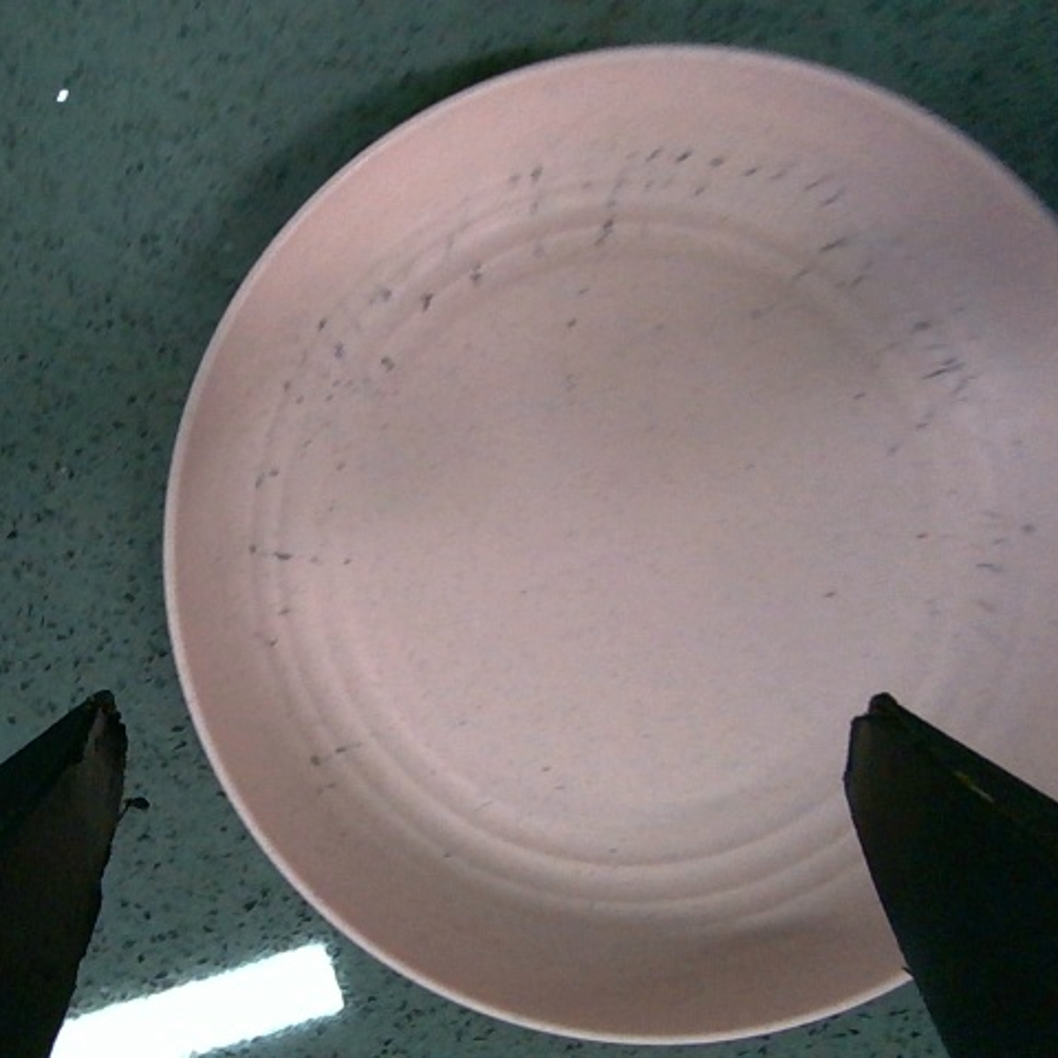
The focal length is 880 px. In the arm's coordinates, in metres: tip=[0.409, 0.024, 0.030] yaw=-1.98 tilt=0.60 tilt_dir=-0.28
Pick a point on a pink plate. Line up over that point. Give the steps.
Pink plate: pixel (651, 419)
Where the gripper would land: (469, 659)
Gap right in the picture ≈ 0.045 m
Gap up in the picture ≈ 0.062 m
Picture right, in the arm's axes = (cos(yaw), sin(yaw)) = (cos(-1.98), sin(-1.98)) = (-0.398, -0.917)
Picture up, in the arm's axes = (-sin(yaw), cos(yaw)) = (0.917, -0.398)
Move = gap right * picture right + gap up * picture up = 0.045 * (-0.398, -0.917) + 0.062 * (0.917, -0.398) = (0.039, -0.066) m
New position = tip + move = (0.409, 0.024) + (0.039, -0.066) = (0.448, -0.042) m
Distance to move = sqrt(0.039^2 + (-0.066)^2) = 0.077 m
Lined up already (within 0.02 m)? 0.077 >= 0.02, so no
